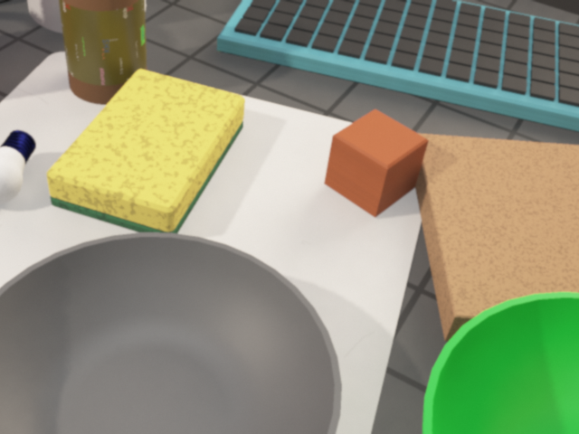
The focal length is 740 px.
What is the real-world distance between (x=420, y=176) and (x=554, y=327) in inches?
5.32

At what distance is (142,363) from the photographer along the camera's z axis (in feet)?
1.093

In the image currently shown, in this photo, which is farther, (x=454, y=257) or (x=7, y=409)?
(x=454, y=257)

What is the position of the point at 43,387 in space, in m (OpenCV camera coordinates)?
(-0.106, 0.073, 0.316)

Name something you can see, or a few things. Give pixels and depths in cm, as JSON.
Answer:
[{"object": "block", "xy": [374, 162], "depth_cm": 40.2}, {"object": "sponge", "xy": [147, 154], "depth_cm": 40.8}, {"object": "bulb", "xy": [2, 169], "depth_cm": 38.6}]

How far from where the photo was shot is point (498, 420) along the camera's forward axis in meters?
0.324

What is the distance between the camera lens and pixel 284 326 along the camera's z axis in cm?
33.2

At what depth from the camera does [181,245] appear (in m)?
0.349

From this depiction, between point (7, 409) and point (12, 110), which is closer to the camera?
point (7, 409)

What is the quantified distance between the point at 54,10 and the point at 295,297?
1.034ft

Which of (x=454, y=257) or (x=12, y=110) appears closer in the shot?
(x=454, y=257)

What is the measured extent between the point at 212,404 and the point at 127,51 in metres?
0.238

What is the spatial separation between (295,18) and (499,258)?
0.858ft

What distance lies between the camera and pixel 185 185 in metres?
0.393

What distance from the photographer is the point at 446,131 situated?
493 mm

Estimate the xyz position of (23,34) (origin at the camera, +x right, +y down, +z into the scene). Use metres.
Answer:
(-0.191, -0.131, 0.528)

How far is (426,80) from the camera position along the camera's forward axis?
0.510 meters

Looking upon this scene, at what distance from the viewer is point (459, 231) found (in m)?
0.394
